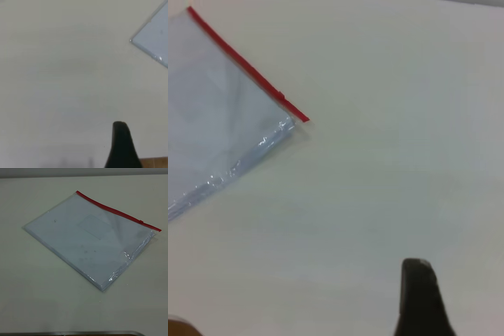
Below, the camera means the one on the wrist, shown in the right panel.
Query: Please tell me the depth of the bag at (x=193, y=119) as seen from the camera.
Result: 56.2 cm
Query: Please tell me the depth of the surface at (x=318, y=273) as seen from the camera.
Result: 46.7 cm
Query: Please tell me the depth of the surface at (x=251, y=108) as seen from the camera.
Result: 57.5 cm
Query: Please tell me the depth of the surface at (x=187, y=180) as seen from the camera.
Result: 51.6 cm
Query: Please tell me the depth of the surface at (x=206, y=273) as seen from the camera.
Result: 46.4 cm
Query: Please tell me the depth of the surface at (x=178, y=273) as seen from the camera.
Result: 46.2 cm
